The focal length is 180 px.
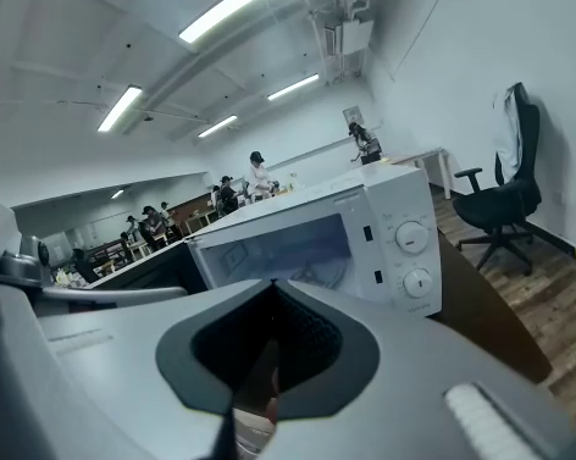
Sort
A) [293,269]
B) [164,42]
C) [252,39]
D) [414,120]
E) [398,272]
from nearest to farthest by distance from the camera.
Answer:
[398,272] < [293,269] < [164,42] < [252,39] < [414,120]

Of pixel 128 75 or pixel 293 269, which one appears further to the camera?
pixel 128 75

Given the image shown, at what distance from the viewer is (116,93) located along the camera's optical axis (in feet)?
6.396

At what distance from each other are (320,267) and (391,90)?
4.036m

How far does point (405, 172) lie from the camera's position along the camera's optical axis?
0.672 ft

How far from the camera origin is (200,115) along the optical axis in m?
4.011

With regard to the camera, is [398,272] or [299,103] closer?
[398,272]

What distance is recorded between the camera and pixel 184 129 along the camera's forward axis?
4321mm

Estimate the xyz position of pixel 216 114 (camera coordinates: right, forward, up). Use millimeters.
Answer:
(-1924, 4081, 3057)

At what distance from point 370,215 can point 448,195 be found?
9.927ft

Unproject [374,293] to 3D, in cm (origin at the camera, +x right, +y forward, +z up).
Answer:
(14.6, 30.5, -11.2)

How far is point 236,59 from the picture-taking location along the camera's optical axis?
2.426 m

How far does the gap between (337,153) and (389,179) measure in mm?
4966

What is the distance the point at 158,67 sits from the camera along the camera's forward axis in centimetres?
190.5

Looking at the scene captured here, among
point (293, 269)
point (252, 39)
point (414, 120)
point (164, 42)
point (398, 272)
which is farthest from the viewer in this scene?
point (414, 120)

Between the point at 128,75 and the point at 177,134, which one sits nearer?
the point at 128,75

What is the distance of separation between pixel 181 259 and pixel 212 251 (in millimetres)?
83

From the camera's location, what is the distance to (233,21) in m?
1.543

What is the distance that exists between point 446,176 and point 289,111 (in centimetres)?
409.2

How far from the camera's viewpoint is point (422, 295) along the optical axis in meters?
0.239

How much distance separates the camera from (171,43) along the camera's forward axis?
1.543 meters

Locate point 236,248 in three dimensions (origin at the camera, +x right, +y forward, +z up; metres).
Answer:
(-0.149, 0.529, -0.056)

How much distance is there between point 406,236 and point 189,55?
12.412 feet
